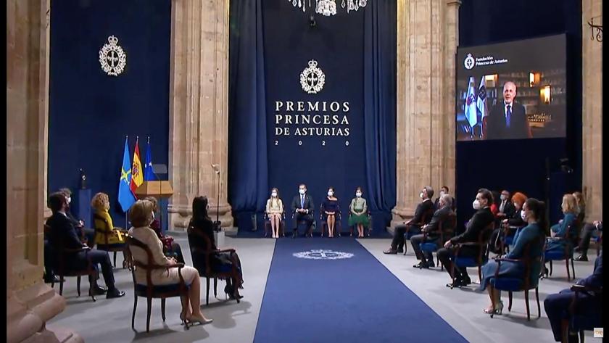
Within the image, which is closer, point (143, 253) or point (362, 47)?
point (143, 253)

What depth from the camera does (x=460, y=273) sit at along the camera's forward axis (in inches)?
269

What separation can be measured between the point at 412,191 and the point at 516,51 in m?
3.47

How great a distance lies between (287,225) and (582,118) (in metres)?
6.35

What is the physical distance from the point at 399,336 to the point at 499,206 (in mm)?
6477

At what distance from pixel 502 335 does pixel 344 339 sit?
127 cm

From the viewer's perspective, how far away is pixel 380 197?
13.4 meters

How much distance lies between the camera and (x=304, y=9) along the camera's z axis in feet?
44.2

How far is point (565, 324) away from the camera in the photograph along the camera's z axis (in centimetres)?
386

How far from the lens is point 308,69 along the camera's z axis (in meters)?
13.6

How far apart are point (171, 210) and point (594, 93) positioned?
816 cm

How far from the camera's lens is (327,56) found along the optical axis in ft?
44.7

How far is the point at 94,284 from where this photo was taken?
614cm

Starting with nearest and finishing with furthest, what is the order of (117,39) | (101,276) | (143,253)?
1. (143,253)
2. (101,276)
3. (117,39)

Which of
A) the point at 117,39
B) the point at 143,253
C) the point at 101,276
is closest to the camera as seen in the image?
the point at 143,253

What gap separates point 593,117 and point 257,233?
6879mm

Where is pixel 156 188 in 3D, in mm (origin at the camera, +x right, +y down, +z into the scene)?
(-2363, 267, 9570)

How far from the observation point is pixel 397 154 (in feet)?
43.1

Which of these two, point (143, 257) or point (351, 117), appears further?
point (351, 117)

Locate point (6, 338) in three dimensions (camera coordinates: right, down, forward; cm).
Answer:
(-118, 66, 237)

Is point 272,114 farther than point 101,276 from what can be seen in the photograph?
Yes

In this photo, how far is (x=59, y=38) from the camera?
10.9m

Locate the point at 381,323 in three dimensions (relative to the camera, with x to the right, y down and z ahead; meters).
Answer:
(0.66, 1.31, 5.13)
